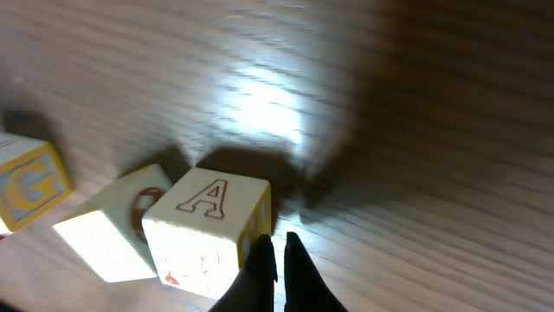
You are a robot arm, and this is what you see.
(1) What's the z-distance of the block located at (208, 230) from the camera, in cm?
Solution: 7.8
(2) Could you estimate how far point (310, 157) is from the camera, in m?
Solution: 0.088
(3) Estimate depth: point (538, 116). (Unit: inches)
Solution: 2.6
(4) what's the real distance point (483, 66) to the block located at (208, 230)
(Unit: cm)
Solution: 7.9
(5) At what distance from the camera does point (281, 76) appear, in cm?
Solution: 7.8
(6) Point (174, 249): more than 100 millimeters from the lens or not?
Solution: no
